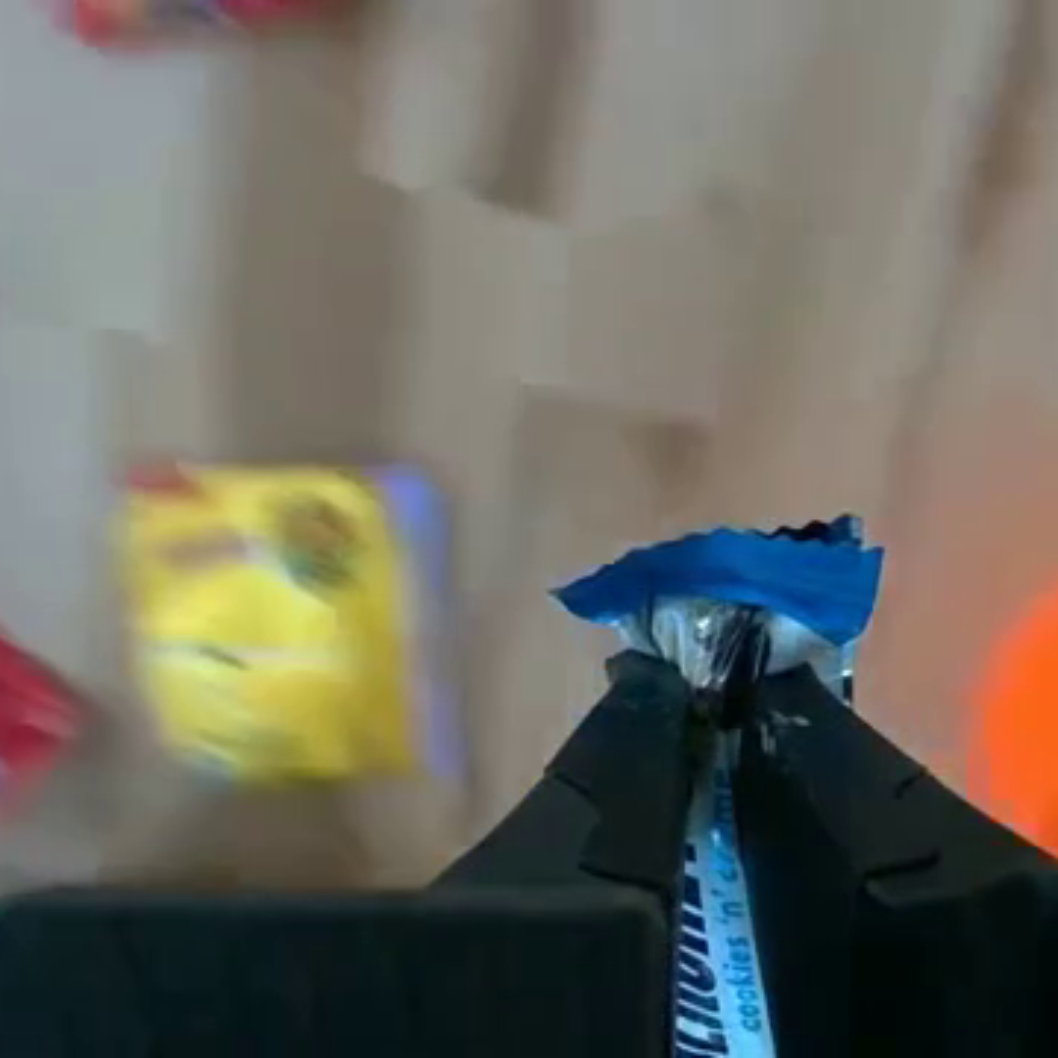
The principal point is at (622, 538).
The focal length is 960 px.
Where is the yellow packet located with respect to the camera? Answer as x, y, z in mm, with axes x right, y down, z forward.

(-87, 4, 234)

